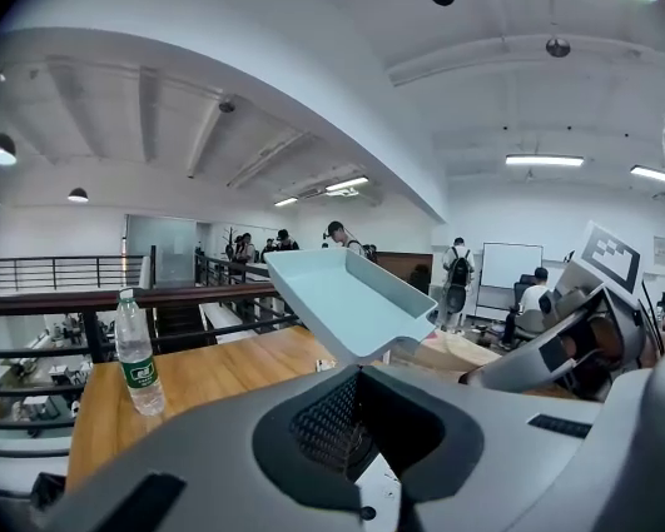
what is distance of the point at (453, 137) to the camera
In m, please. Format: JSON
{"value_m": 2.56}
What's the distance from my viewpoint to the point at (396, 309)? In m, please. Format: JSON
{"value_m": 0.27}
Please verify whether the lens is less than 0.4 meters from the point at (373, 323). Format: JSON
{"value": true}
Please verify whether the lens is less than 2 meters from the point at (221, 164). Format: JSON
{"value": false}
I want to know how far the point at (396, 309) is from the point at (453, 137). In m, please. Format: JSON
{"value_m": 3.84}
From the camera's point of view, how much farther is the point at (510, 291) than the point at (338, 112)? In m, please. Format: JSON
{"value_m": 1.53}
dist the point at (221, 164) to the point at (338, 112)? In m, please. Format: JSON
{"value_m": 4.69}
The point at (510, 291) is how far from the point at (276, 130)? In m, please. Format: JSON
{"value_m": 5.55}
